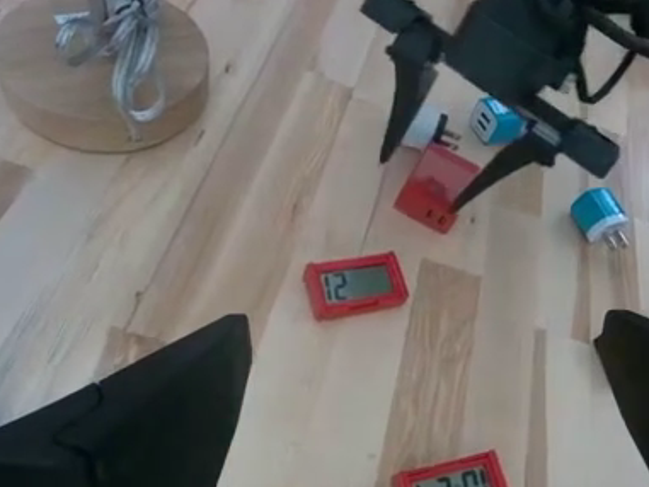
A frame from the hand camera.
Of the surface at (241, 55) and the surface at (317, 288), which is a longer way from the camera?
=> surface at (241, 55)
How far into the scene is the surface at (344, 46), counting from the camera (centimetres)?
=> 51.0
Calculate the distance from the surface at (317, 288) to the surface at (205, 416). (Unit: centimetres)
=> 27.2
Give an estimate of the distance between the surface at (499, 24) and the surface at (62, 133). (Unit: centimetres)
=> 29.1
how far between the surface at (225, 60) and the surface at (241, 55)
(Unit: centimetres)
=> 1.5
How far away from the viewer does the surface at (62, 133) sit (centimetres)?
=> 38.9
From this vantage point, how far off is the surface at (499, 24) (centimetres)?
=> 27.3
